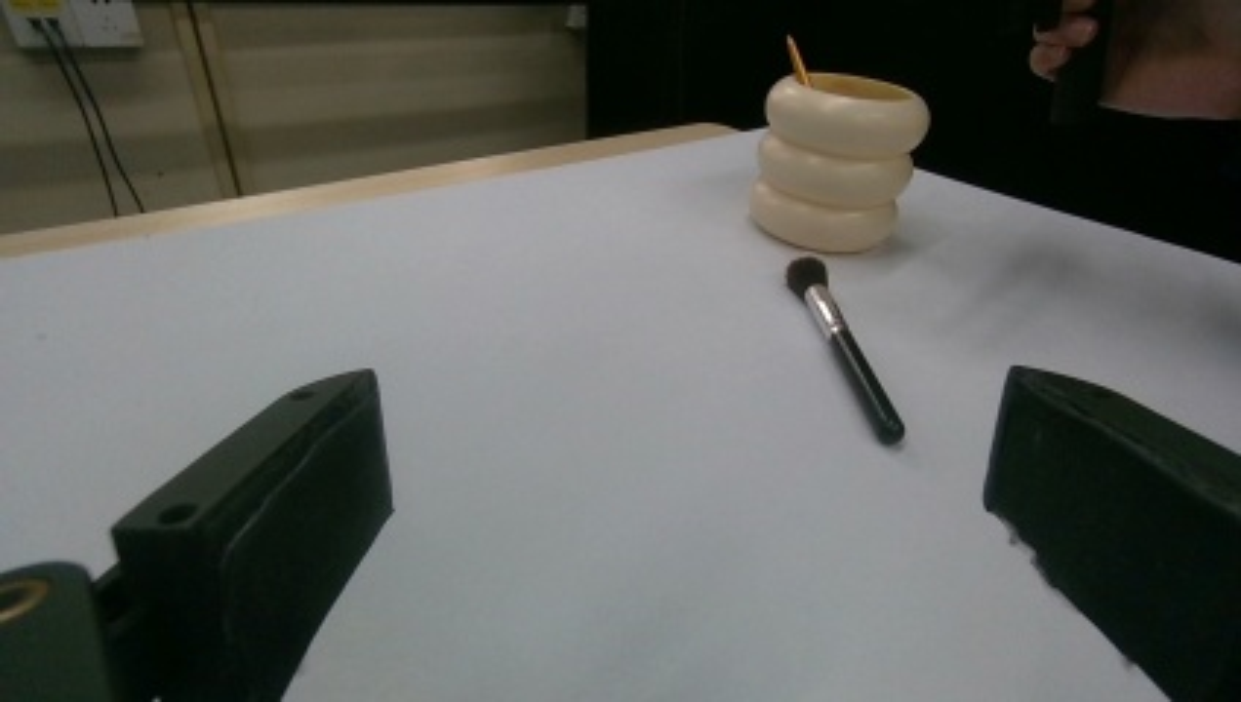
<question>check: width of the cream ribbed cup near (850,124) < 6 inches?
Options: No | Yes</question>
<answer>Yes</answer>
